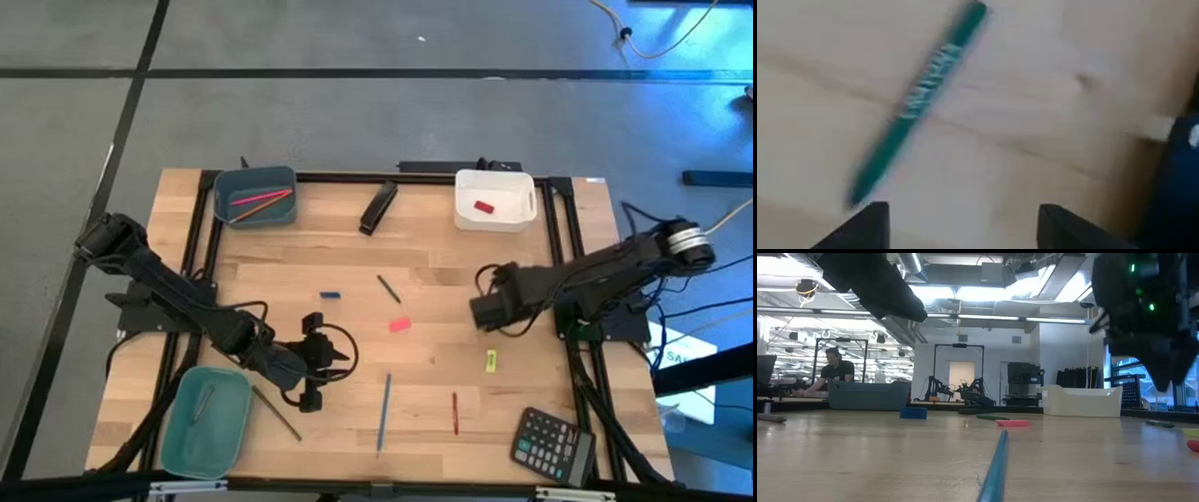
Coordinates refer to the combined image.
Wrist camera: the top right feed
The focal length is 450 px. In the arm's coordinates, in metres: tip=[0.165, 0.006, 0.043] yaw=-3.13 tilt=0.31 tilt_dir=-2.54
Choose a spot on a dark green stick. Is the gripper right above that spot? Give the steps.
Dark green stick: at (918, 103)
Spot straight below the gripper: (912, 161)
Gap right in the picture ≈ 0.002 m
Gap up in the picture ≈ 0.022 m
Picture right, in the arm's axes = (cos(yaw), sin(yaw)) = (cos(-3.13), sin(-3.13)) = (-1.000, -0.012)
Picture up, in the arm's axes = (-sin(yaw), cos(yaw)) = (0.012, -1.000)
Move = gap right × picture right + gap up × picture up = 0.002 × (-1.000, -0.012) + 0.022 × (0.012, -1.000) = (-0.002, -0.022) m
Goal = tip + move = (0.165, 0.006) + (-0.002, -0.022) = (0.163, -0.016) m
Distance to move = √((-0.002)² + (-0.022)²) = 0.022 m
Lined up (within 0.02 m)? 0.022 ≥ 0.02, so no
